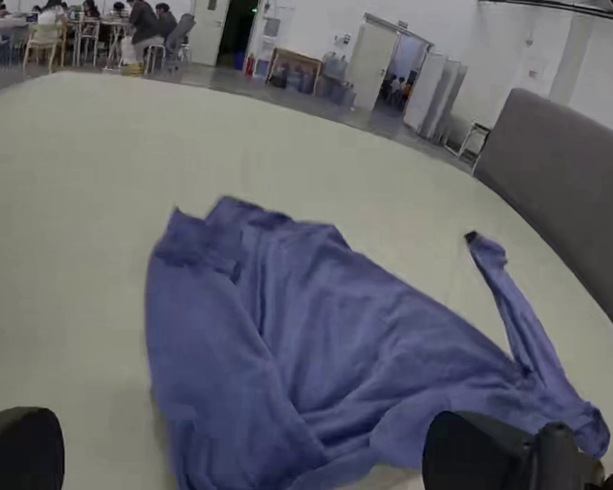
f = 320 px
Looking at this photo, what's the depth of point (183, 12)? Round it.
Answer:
roughly 530 centimetres
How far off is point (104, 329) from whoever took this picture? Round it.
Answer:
roughly 22 centimetres
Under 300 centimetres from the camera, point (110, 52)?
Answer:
no
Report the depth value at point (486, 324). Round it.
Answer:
roughly 43 centimetres
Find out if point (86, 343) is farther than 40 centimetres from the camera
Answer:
no
